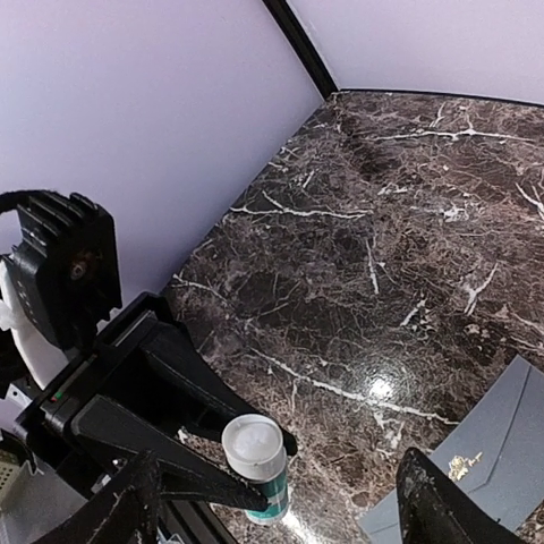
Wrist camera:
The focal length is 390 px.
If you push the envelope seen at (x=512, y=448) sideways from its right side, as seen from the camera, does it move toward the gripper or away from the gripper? Toward the gripper.
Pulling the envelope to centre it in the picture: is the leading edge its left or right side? Left.
